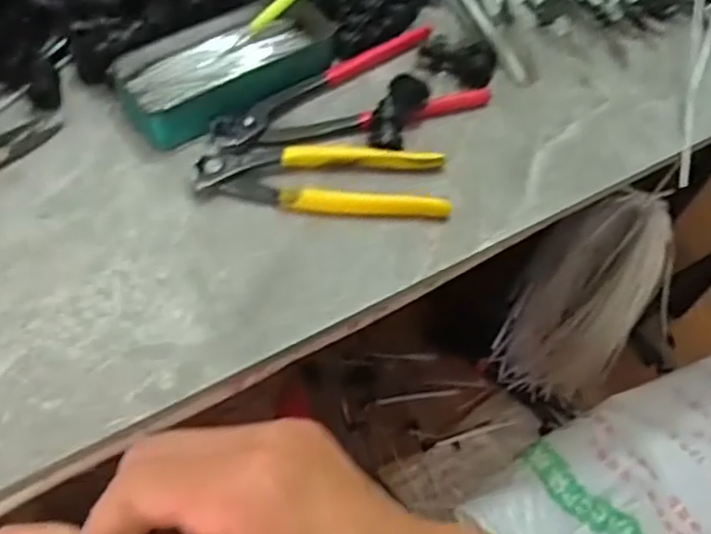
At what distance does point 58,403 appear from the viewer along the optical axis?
1.185ft

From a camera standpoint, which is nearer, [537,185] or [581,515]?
[537,185]

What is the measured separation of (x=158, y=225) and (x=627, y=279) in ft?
2.17

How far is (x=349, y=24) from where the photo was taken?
52.8cm

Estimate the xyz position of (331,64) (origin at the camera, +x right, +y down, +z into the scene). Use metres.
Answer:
(-0.018, -0.152, 0.517)

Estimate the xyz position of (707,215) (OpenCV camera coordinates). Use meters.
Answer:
(0.736, -0.109, 1.501)

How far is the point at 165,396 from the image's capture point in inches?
14.46

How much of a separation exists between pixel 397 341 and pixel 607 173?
80.8 centimetres

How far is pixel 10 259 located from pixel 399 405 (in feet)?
2.82

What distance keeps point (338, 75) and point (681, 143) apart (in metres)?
0.25

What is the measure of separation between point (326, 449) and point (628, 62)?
45.0cm

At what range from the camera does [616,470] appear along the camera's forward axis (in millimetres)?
817

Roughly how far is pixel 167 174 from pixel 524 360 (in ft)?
2.76

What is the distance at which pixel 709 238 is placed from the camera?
59.53 inches

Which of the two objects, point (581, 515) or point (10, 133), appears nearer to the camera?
point (10, 133)

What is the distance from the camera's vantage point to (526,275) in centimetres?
107.1

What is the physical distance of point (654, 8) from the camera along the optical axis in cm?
57.5

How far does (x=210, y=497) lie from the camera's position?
203 millimetres

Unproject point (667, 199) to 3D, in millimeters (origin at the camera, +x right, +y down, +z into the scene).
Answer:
(358, -78, 823)

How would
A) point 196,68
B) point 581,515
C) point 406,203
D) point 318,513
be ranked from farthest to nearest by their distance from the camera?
point 581,515, point 196,68, point 406,203, point 318,513

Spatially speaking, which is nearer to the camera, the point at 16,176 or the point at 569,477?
the point at 16,176

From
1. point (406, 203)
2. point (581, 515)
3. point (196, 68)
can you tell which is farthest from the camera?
point (581, 515)

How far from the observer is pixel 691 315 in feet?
4.62
